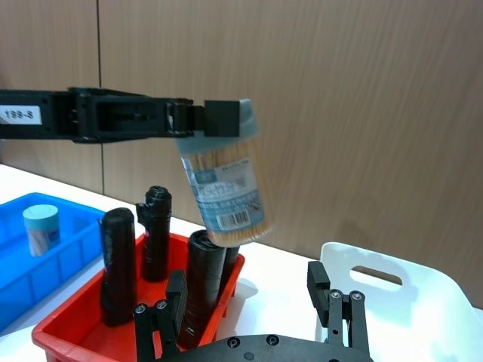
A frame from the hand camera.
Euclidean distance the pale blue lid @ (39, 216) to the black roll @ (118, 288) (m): 0.204
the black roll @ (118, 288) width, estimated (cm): 3.6
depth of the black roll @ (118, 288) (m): 0.380
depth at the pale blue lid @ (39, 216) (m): 0.472
